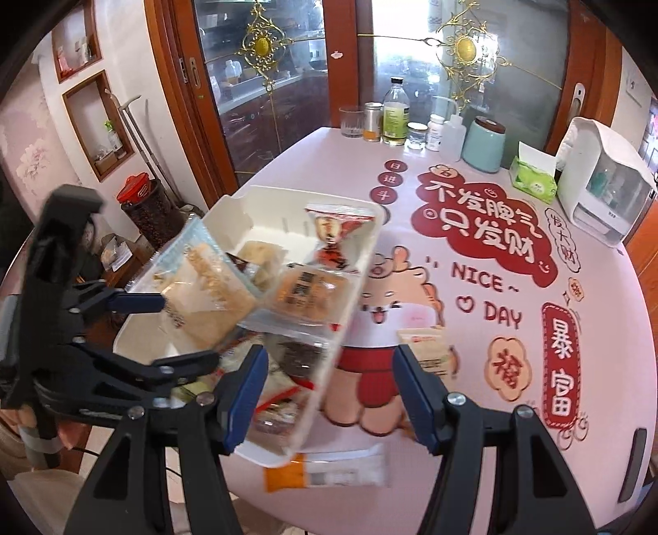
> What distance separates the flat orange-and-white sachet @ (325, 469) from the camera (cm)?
21.0 centimeters
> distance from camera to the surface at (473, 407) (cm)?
6.7 centimeters
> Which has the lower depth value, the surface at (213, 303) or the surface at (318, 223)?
The surface at (213, 303)
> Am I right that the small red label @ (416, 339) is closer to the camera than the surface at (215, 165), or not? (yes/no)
Yes
